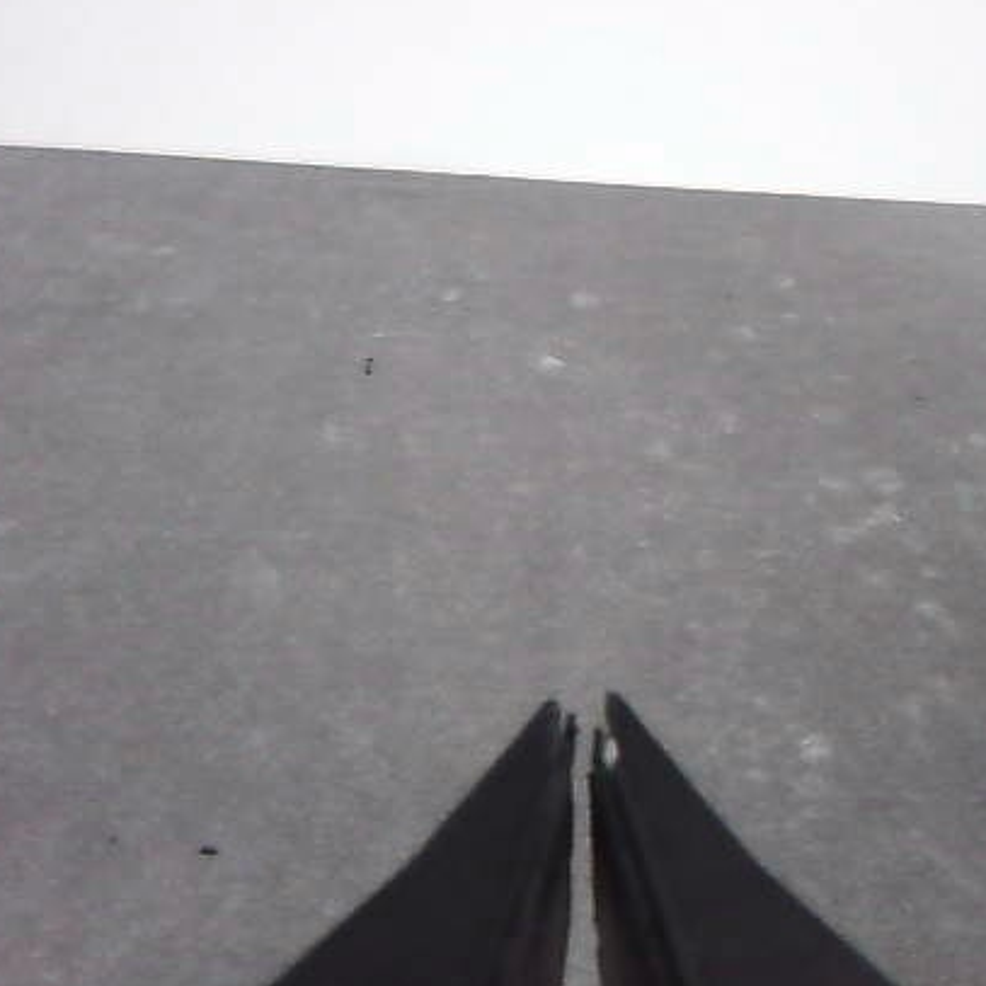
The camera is 21.1cm above the table.
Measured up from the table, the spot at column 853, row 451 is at 0.0cm.
